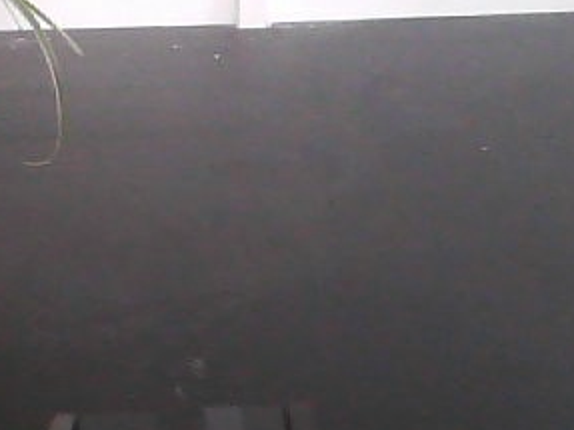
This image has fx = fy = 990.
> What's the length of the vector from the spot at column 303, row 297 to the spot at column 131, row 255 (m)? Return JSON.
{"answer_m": 0.090}
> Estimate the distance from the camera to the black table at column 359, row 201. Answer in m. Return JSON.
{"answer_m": 0.545}
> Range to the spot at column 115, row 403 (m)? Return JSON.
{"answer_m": 0.376}
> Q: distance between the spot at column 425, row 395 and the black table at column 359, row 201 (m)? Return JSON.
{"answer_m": 0.173}
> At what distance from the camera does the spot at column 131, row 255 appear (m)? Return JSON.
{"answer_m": 0.480}
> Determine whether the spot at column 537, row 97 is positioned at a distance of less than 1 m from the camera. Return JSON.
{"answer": true}
